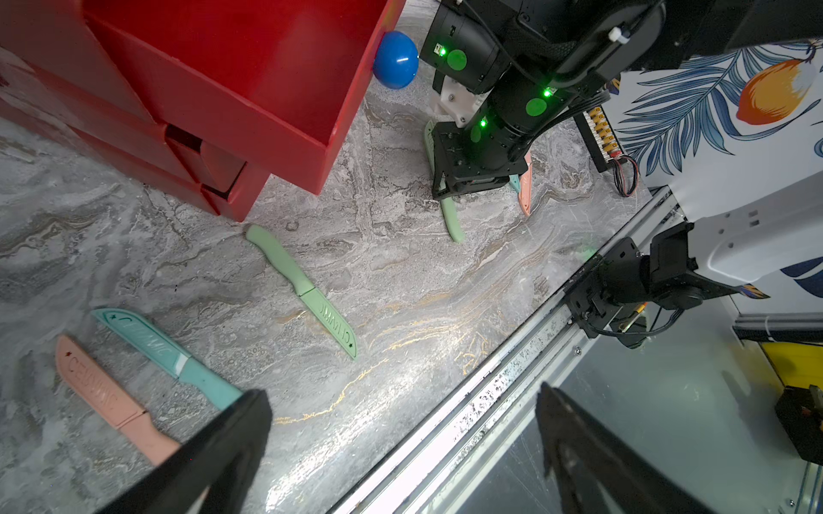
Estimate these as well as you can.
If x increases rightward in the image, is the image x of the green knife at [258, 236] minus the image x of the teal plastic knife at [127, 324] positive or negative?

positive

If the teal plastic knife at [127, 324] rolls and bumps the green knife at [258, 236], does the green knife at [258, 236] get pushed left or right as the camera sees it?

right

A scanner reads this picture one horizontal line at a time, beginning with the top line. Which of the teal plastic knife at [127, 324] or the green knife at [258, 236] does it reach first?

the green knife

